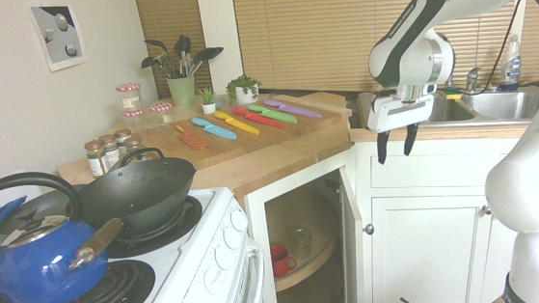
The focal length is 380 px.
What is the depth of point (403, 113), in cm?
94.2
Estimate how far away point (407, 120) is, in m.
0.960
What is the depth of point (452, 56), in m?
0.786
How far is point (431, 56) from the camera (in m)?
0.776
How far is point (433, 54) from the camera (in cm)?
77.6
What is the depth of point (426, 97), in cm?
95.4
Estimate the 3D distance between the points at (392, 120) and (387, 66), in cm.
19.9
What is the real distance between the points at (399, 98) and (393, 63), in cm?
17.3
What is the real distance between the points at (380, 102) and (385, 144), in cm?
11.7
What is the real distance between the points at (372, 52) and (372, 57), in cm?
1.4
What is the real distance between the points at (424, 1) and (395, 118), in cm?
33.3
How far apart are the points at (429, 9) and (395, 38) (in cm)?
9.7
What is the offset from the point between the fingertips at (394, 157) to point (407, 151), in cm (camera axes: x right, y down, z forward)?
3.6, -1.5, 1.1
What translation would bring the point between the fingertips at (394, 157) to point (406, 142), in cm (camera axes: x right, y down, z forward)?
3.3, -4.1, 0.7
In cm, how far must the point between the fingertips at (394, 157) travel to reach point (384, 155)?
5.7
